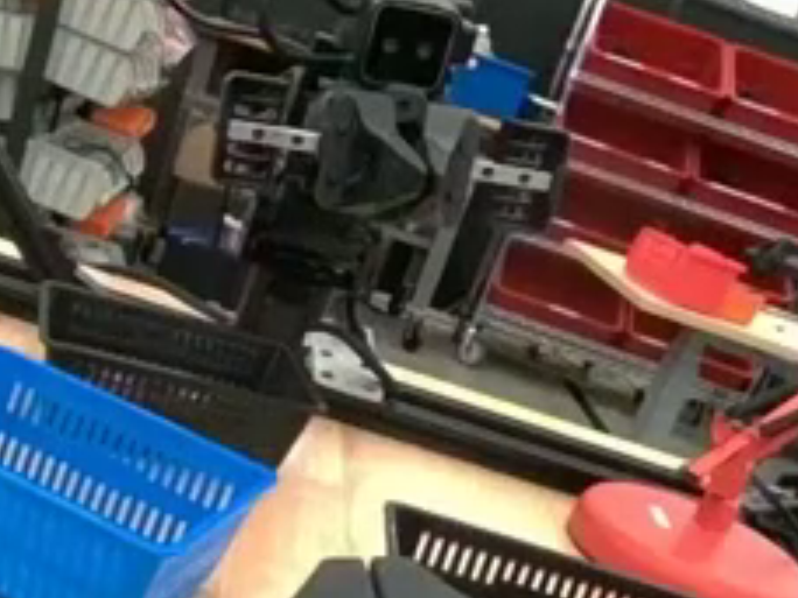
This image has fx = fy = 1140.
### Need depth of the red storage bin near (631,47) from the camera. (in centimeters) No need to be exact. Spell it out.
Three hundred seventy centimetres.

